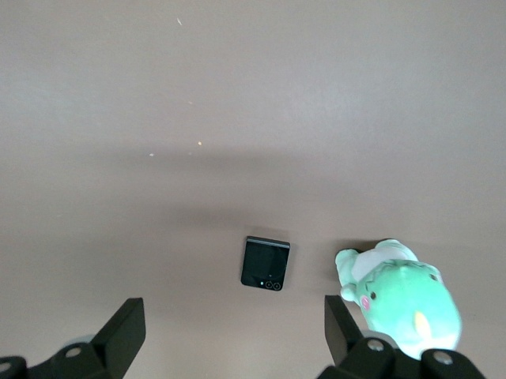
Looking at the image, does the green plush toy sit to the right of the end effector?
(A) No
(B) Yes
B
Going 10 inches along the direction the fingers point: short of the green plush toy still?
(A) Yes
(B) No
B
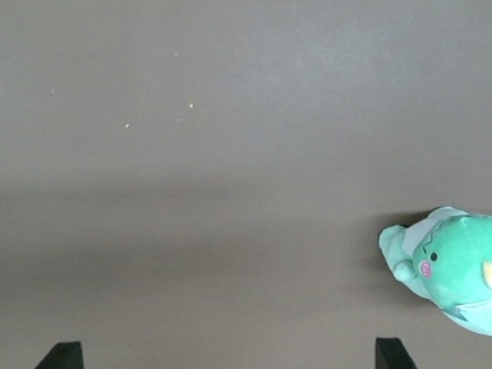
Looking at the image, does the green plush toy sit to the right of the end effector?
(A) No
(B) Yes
B
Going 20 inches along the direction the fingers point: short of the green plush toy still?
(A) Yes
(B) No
B
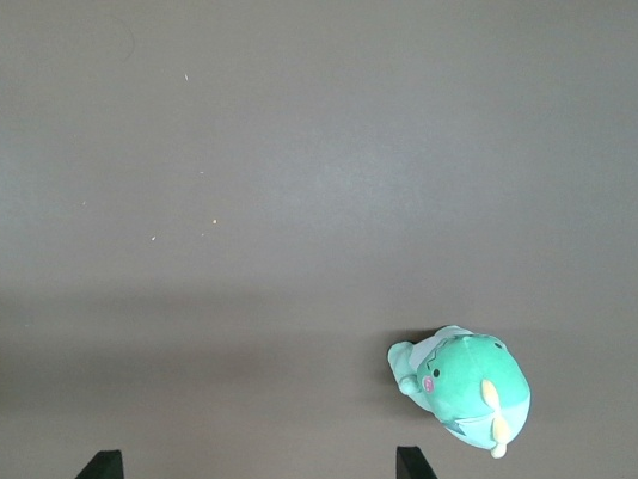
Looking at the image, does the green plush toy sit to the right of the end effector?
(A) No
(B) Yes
B
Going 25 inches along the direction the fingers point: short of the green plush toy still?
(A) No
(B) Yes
A
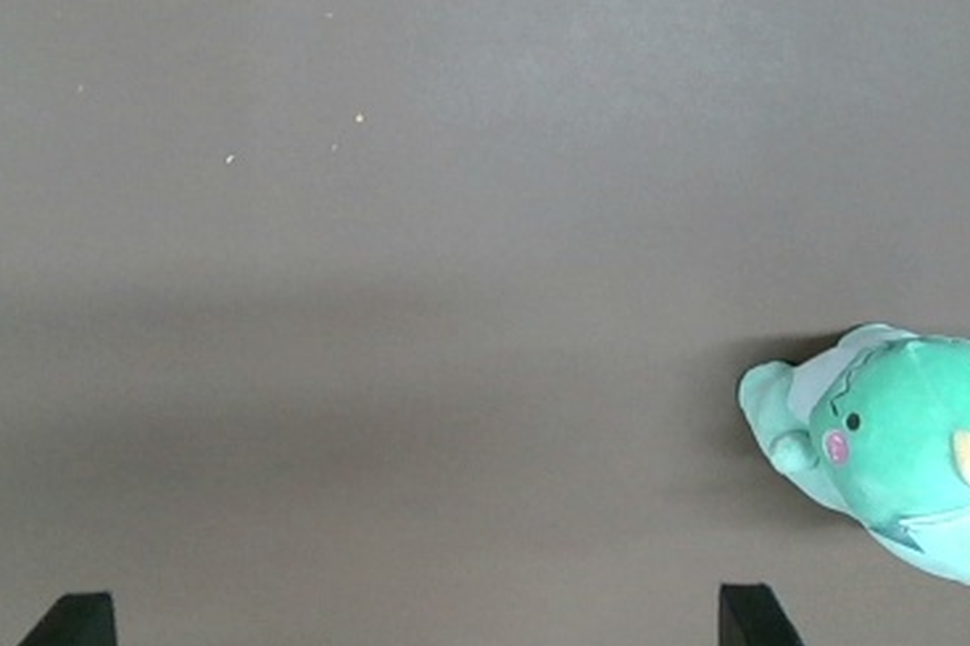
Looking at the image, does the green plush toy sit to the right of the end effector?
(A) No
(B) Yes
B
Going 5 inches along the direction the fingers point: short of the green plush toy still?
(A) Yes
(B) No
A
